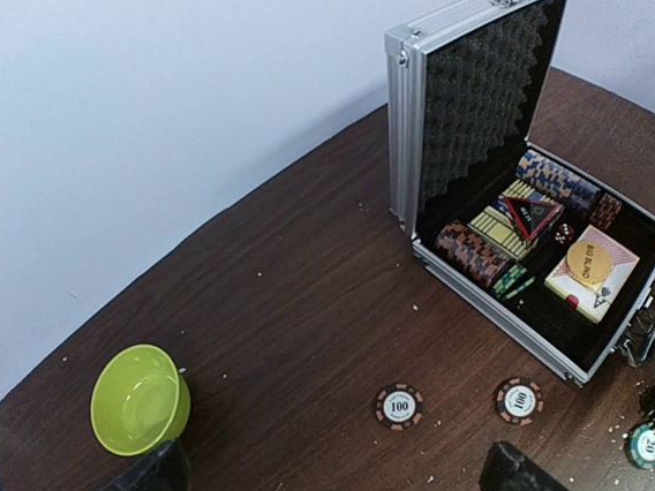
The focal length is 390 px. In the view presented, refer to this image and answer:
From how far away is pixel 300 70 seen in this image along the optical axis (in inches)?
19.06

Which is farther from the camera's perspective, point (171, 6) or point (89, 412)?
point (89, 412)

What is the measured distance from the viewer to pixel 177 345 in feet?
1.33

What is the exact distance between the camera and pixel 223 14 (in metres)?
0.38

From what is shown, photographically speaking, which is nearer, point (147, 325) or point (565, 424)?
point (565, 424)

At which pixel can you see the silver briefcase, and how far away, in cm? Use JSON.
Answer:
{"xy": [476, 106], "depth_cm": 31.0}

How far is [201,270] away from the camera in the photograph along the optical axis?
0.47 metres

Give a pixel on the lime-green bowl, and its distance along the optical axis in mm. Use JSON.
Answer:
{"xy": [140, 399], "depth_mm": 357}

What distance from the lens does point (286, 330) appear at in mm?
383

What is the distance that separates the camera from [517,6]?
22.1 centimetres

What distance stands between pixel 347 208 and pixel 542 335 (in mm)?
268

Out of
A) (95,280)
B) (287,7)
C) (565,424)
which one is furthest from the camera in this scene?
(95,280)

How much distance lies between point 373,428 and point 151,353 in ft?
0.74

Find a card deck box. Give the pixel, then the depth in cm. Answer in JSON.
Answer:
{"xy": [602, 297], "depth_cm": 28.6}

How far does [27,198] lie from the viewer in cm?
35.0

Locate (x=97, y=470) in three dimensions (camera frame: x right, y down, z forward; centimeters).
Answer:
(-25.7, 24.5, 32.7)

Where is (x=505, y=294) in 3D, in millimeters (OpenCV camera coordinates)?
(158, 42, 317)

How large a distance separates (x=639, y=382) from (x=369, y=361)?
25.5 centimetres

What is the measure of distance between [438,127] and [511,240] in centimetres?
13.8

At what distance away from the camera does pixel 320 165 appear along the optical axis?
53.3cm
